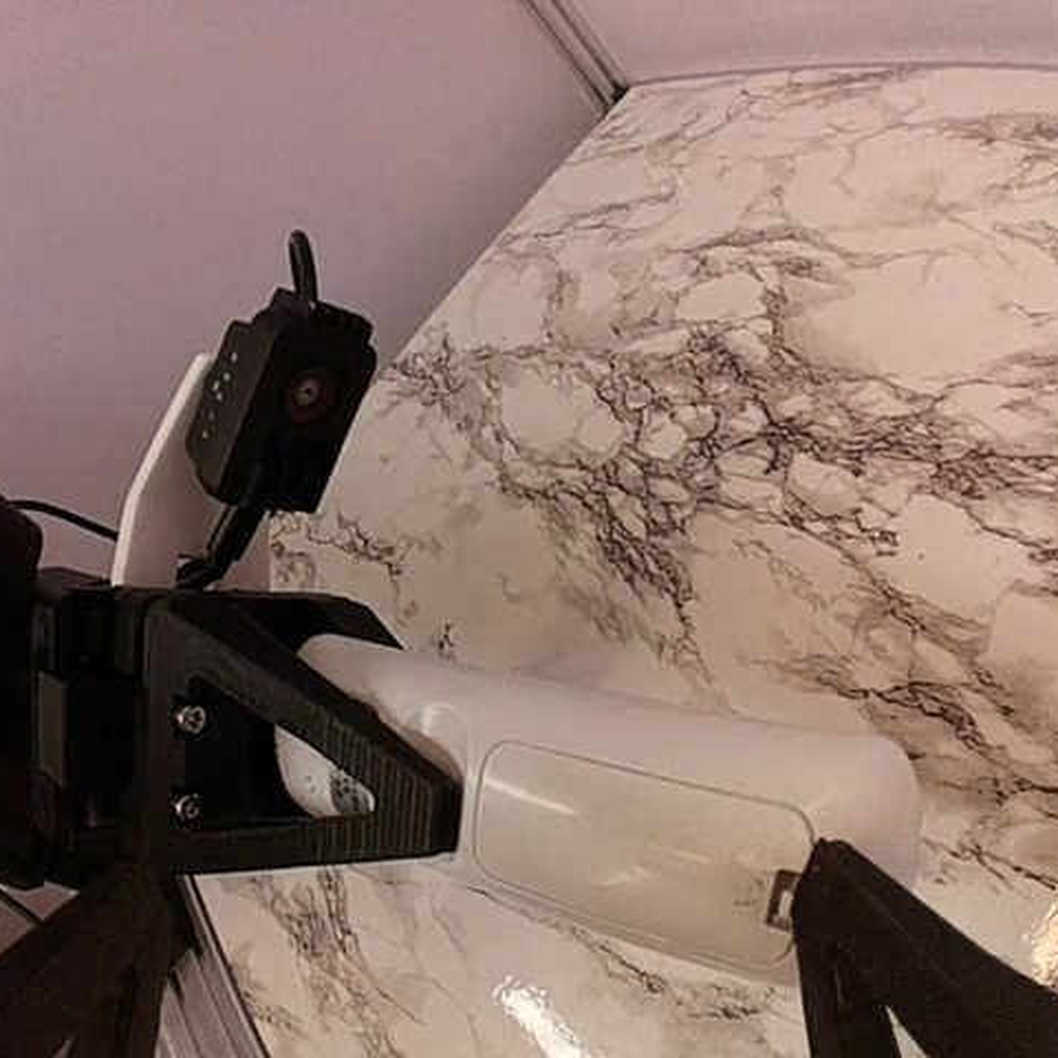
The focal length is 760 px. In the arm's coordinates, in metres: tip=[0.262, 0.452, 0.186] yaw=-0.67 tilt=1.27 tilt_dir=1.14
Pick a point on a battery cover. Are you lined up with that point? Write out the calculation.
Battery cover: pixel (627, 823)
Going straight down, the gripper lands at: (607, 934)
Gap right in the picture ≈ 0.010 m
Gap up in the picture ≈ 0.016 m
Picture right, in the arm's axes = (cos(yaw), sin(yaw)) = (cos(-0.67), sin(-0.67)) = (0.784, -0.621)
Picture up, in the arm's axes = (-sin(yaw), cos(yaw)) = (0.621, 0.784)
Move = gap right · picture right + gap up · picture up = 0.010 · (0.784, -0.621) + 0.016 · (0.621, 0.784) = (0.018, 0.006) m
New position = tip + move = (0.262, 0.452) + (0.018, 0.006) = (0.280, 0.458) m
Distance to move = √(0.018² + 0.006²) = 0.019 m
Lined up (within 0.02 m)? 0.019 < 0.02, so yes
